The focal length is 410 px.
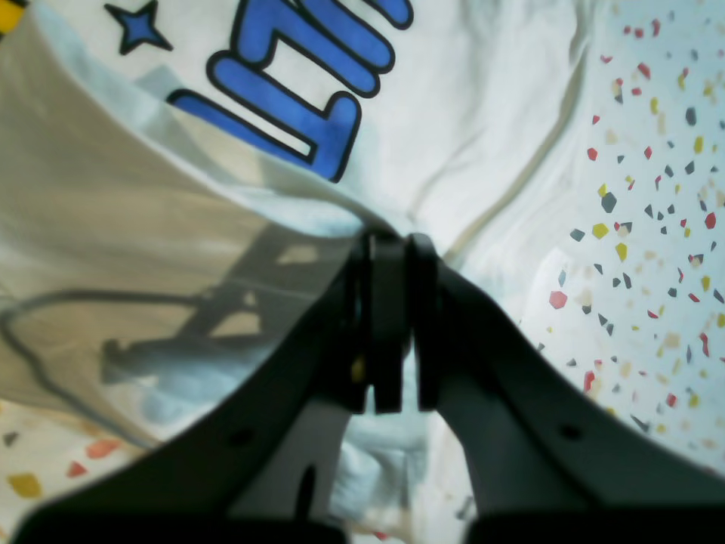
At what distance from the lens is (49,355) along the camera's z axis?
156 millimetres

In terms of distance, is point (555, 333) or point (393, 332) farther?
point (555, 333)

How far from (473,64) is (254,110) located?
128 mm

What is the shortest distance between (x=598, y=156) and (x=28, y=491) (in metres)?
0.347

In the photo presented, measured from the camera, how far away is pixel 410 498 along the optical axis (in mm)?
228

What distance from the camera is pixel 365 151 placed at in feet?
0.719

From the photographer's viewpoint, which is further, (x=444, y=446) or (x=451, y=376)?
(x=444, y=446)

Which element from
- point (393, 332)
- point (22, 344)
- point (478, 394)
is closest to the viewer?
point (478, 394)

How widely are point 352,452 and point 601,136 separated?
0.832ft

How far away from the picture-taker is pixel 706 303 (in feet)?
0.976

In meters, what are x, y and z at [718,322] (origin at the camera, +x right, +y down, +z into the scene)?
(0.282, 0.040, 0.302)

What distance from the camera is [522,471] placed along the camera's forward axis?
2.28 inches

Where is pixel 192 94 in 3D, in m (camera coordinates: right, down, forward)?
(-0.075, -0.079, 0.193)

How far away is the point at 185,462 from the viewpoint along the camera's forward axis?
55 millimetres

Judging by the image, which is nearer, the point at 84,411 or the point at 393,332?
the point at 393,332

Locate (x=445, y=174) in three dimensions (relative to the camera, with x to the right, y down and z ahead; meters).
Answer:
(0.048, -0.056, 0.232)

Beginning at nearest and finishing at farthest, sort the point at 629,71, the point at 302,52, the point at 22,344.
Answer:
the point at 22,344, the point at 302,52, the point at 629,71

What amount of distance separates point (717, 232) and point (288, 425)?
1.243 feet

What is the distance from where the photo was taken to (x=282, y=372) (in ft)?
0.235

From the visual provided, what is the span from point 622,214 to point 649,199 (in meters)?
0.029

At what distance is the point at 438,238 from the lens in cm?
23.2

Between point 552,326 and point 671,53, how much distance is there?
0.736 feet

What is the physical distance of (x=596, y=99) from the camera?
0.263 metres
